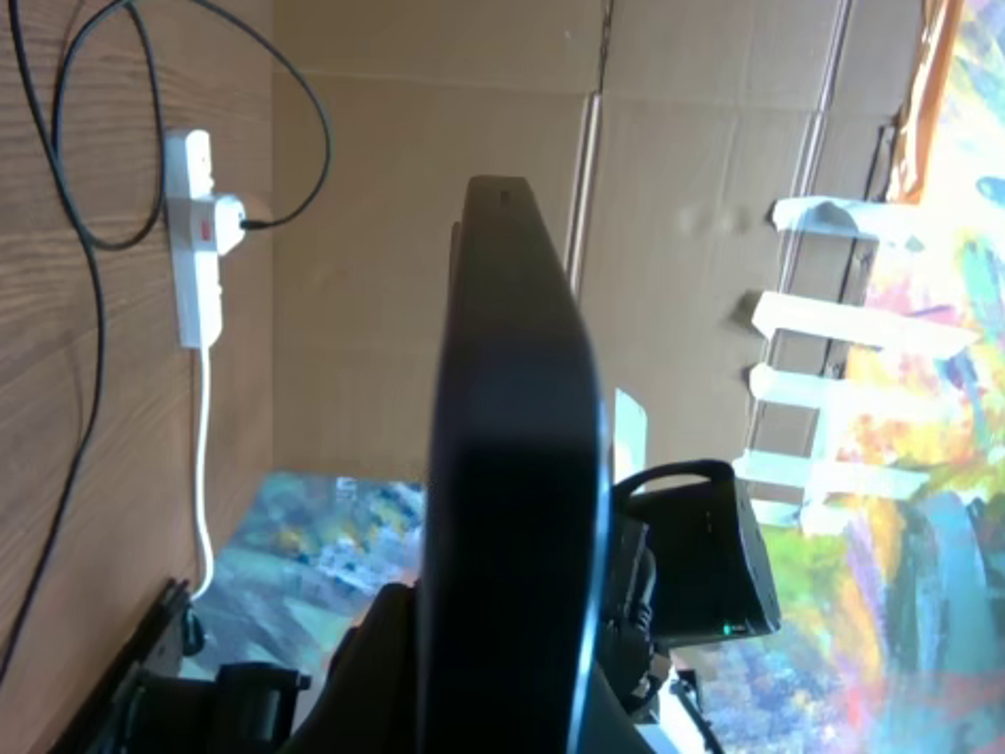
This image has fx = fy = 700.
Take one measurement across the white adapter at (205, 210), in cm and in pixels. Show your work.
True span ≈ 20.9 cm
Opposite edges: (200, 131), (214, 341)
Span in the image = √((214 - 200)² + (341 - 131)²) = 210 px
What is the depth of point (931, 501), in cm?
112.0
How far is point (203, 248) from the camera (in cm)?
63.6
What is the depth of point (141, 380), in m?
0.609
